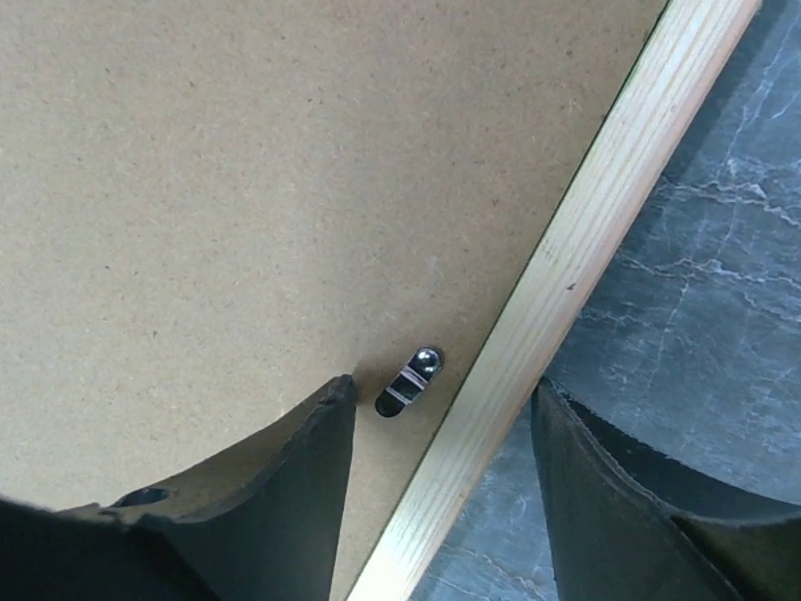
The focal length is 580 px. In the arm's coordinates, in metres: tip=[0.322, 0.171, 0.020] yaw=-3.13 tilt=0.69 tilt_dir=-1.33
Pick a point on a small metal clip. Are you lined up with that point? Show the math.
Small metal clip: pixel (423, 366)
Spot straight below the gripper: (444, 382)
Offset right in the image ≈ -0.006 m
Offset up in the image ≈ 0.005 m
Image right, in the arm's axes = (cos(yaw), sin(yaw)) = (cos(-3.13), sin(-3.13)) = (-1.000, -0.012)
Image up, in the arm's axes = (-sin(yaw), cos(yaw)) = (0.012, -1.000)
Move = offset right · image right + offset up · image up = -0.006 · (-1.000, -0.012) + 0.005 · (0.012, -1.000) = (0.006, -0.005) m
New position = tip + move = (0.322, 0.171) + (0.006, -0.005) = (0.328, 0.166) m
Length of the move = √(0.006² + (-0.005)²) = 0.008 m
Lined up (within 0.02 m)? 0.008 < 0.02, so yes
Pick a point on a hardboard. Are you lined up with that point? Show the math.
Hardboard: pixel (223, 192)
Spot straight below the gripper: (444, 382)
Offset right in the image ≈ -0.057 m
Offset up in the image ≈ 0.051 m
Image right, in the arm's axes = (cos(yaw), sin(yaw)) = (cos(-3.13), sin(-3.13)) = (-1.000, -0.012)
Image up, in the arm's axes = (-sin(yaw), cos(yaw)) = (0.012, -1.000)
Move = offset right · image right + offset up · image up = -0.057 · (-1.000, -0.012) + 0.051 · (0.012, -1.000) = (0.058, -0.050) m
New position = tip + move = (0.322, 0.171) + (0.058, -0.050) = (0.380, 0.121) m
Length of the move = √(0.058² + (-0.050)²) = 0.077 m
Lined up (within 0.02 m)? 0.077 ≥ 0.02, so no
